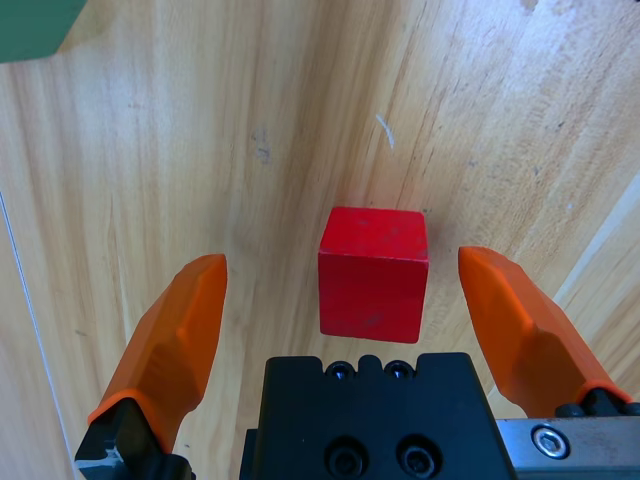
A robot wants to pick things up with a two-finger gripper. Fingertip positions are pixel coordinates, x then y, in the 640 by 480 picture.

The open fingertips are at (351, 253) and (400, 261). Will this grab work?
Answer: No

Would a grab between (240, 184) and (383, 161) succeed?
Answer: No

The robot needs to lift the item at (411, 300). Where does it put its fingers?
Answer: [[307, 252], [447, 262]]

